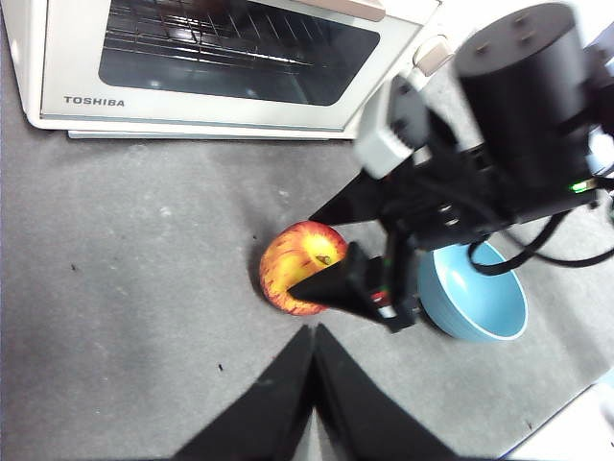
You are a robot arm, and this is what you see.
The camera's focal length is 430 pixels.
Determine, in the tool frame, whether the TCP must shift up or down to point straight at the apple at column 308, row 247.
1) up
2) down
2
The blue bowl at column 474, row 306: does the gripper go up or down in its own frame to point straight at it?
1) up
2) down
2
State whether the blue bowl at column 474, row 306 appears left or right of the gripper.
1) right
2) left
1
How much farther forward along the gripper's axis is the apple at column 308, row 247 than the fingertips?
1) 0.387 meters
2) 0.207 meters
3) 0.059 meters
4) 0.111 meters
2
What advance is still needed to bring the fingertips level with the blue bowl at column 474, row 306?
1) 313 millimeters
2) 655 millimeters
1
